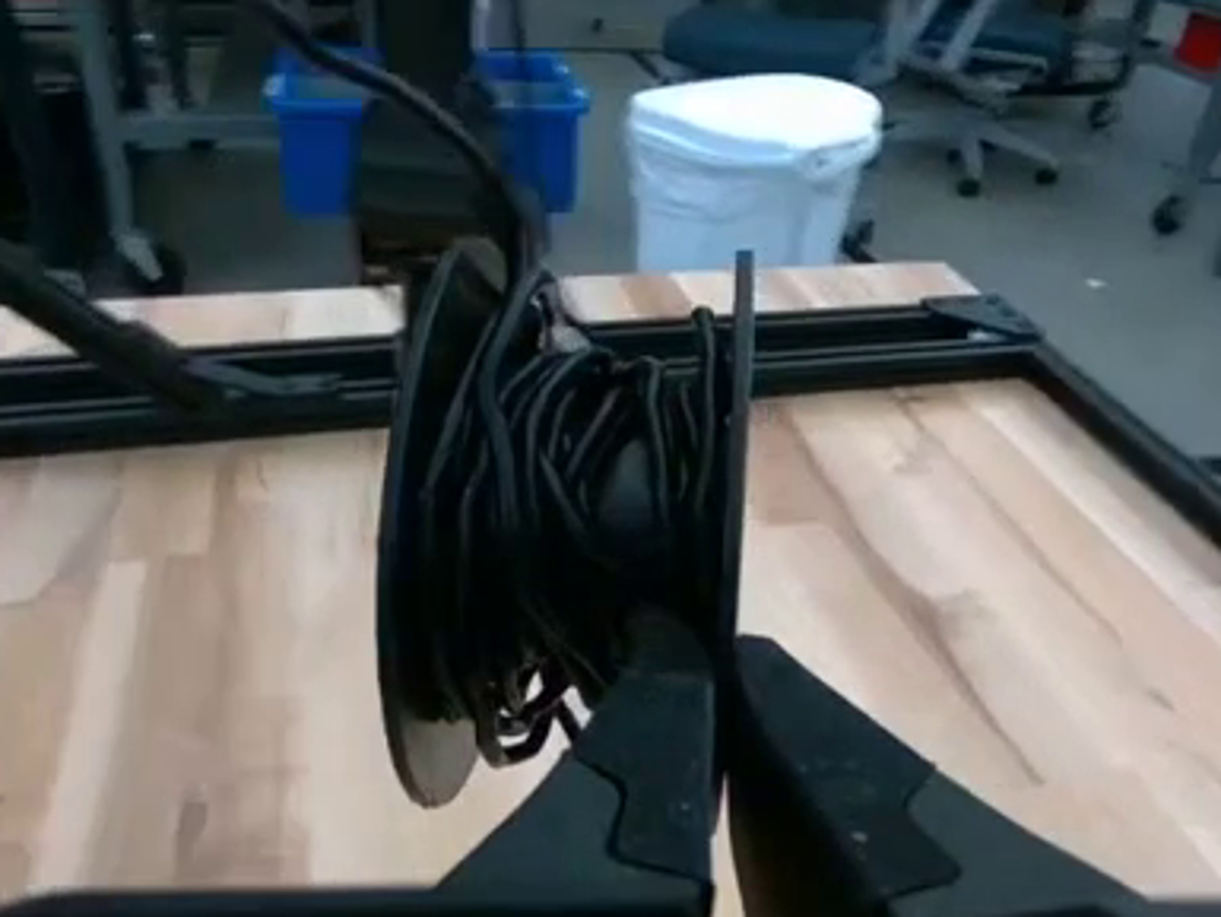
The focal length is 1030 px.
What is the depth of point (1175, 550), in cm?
51.9
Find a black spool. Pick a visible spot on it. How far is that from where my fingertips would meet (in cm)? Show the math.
Where the fingertips would meet: at (720, 671), depth: about 10.9 cm
Black spool: at (597, 496), depth: about 12.3 cm
Ahead = object depth - fingertip depth = 12.3 - 10.9 = 1.4 cm
Right of the fingertips: about -1.3 cm
Down from the fingertips: about -1.8 cm
Total distance = sqrt(ahead^2 + right^2 + down^2) = sqrt(1.4^2 + (-1.3)^2 + (-1.8)^2) = 2.6 cm
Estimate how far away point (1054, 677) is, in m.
0.439
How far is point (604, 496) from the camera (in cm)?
12.3
